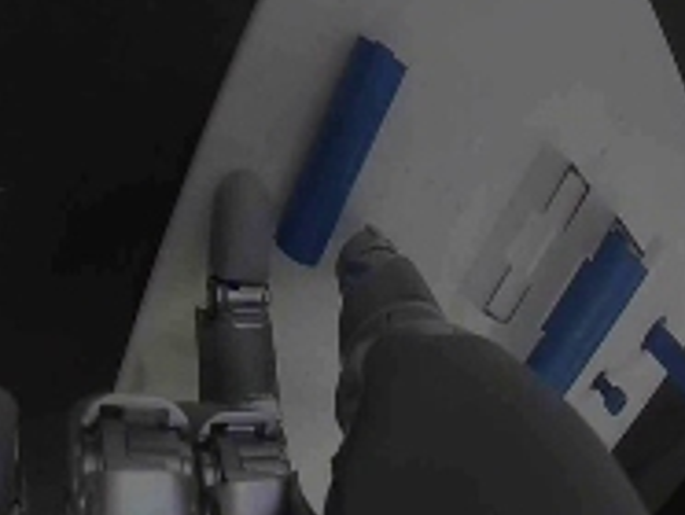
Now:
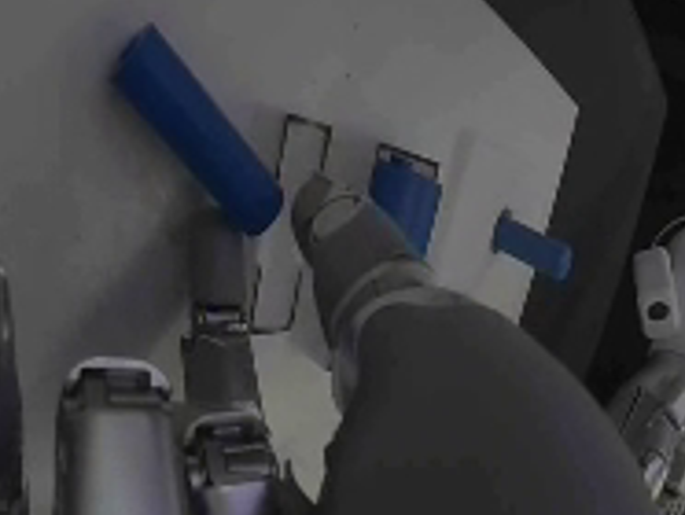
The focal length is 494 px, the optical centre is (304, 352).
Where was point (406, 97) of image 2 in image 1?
[634, 189]
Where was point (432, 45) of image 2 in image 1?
[662, 157]
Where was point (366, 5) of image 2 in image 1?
[634, 104]
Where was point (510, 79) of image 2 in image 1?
out of view
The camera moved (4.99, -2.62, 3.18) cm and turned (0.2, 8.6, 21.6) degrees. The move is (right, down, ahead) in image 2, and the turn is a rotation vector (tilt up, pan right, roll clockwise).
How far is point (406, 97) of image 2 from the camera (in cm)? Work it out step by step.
In image 1: (634, 189)
Lens distortion: too large to triangulate
Depth by eye ≈ 18.2 cm
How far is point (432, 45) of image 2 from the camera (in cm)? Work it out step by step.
In image 1: (662, 157)
Lens distortion: too large to triangulate
Depth by eye ≈ 18.2 cm
